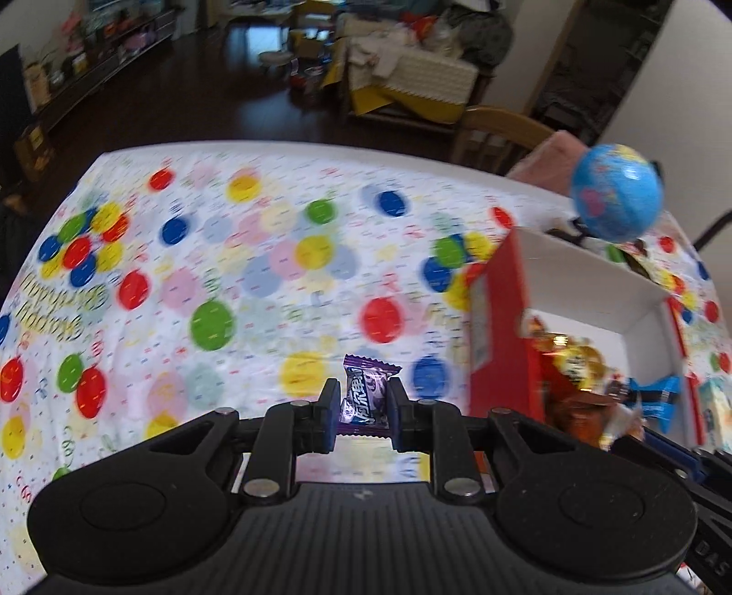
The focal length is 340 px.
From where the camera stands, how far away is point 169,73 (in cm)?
201.1

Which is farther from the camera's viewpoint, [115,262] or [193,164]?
[193,164]

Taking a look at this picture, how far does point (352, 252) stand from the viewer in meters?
0.373

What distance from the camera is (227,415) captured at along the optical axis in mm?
92

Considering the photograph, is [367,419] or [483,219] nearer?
[367,419]

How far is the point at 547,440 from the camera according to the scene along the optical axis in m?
0.077

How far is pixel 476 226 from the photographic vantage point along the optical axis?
44.1cm

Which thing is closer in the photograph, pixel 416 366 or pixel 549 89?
pixel 416 366

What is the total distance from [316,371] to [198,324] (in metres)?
0.119

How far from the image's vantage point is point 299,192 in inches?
16.14

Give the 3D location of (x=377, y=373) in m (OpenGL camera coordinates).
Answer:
(0.007, -0.032, -0.162)

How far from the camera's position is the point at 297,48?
2255mm

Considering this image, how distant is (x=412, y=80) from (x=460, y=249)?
1.563 metres

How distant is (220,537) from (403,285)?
12.92 inches

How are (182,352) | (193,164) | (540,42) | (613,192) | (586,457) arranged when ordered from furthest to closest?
1. (540,42)
2. (193,164)
3. (613,192)
4. (182,352)
5. (586,457)

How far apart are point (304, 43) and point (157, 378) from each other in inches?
116.81

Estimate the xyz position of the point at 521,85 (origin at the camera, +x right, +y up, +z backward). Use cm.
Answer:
(95.0, 131.1, -156.8)

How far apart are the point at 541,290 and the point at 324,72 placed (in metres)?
2.083

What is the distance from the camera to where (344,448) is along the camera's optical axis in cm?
26.2

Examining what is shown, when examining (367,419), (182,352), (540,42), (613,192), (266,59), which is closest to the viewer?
(367,419)

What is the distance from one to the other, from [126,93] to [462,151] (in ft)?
8.644

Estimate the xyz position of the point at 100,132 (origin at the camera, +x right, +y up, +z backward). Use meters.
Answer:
(-1.660, 1.099, -1.487)

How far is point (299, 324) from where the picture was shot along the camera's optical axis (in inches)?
12.37
